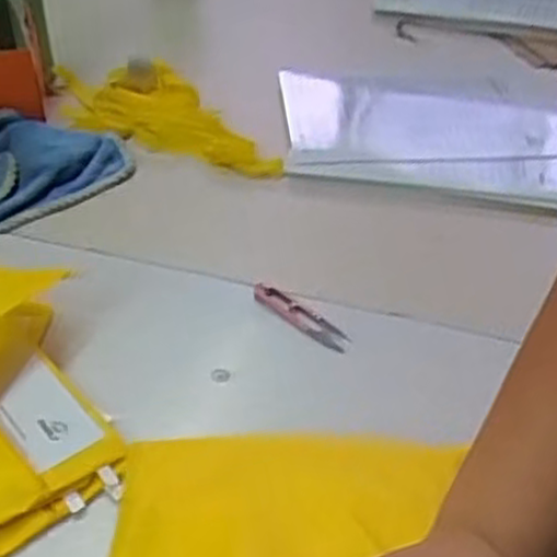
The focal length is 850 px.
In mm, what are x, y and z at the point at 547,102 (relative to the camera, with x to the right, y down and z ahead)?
(346, -226, 1143)

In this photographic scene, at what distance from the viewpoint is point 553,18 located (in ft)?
4.458

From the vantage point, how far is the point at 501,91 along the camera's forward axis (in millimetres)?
1173

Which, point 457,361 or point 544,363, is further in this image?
point 457,361

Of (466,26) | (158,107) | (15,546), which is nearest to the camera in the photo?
(15,546)

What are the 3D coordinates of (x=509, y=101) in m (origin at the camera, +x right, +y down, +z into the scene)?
(0.298, -0.228, 1.143)

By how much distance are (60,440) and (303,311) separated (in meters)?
0.249

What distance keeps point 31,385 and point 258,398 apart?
182 millimetres

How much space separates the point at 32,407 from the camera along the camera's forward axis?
62.5cm

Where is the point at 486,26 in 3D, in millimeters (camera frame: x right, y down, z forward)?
(309, -375, 1327)

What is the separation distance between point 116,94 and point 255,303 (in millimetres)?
402

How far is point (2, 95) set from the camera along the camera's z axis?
896 mm

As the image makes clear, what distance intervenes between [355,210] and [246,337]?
0.221m

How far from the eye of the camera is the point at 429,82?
115.8 centimetres

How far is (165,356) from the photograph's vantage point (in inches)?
27.60

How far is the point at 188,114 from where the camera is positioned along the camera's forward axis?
104.0 centimetres

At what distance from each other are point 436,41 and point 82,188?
2.033ft

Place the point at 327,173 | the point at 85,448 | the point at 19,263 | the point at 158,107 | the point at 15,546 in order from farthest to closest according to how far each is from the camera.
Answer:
the point at 158,107 > the point at 327,173 > the point at 19,263 > the point at 85,448 > the point at 15,546

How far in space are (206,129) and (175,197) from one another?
13.6cm

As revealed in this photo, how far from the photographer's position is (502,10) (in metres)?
1.371

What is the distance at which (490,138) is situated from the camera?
3.359 ft

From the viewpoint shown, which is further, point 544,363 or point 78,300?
point 78,300

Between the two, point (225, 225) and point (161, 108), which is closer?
point (225, 225)
